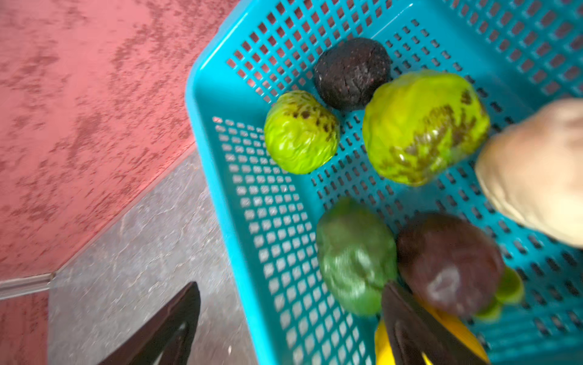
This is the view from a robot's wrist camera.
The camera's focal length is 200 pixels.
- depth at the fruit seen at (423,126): 124 mm.
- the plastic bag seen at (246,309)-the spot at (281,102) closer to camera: Plastic bag not found.
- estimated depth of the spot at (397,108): 130 mm.
